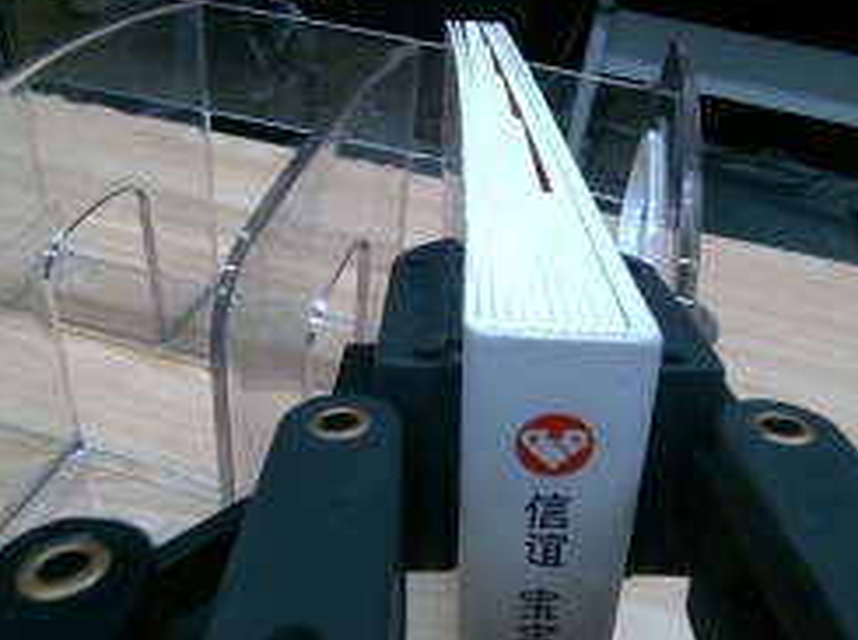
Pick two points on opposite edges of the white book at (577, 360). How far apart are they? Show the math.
Physical span ≈ 1.8 cm
Opposite edges: (463, 362), (656, 360)
Apparent span = sqrt((656 - 463)^2 + (362 - 360)^2) = 193 px
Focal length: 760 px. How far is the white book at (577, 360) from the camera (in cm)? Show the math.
Distance from the camera = focal length * physical span / apparent span = 760 * 1.8 / 193 = 7.1 cm
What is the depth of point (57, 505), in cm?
23.3
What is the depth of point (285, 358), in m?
0.18
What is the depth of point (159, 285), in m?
0.28
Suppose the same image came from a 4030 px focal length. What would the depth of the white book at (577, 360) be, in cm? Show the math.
Distance from the camera = focal length * physical span / apparent span = 4030 * 1.8 / 193 = 37.6 cm
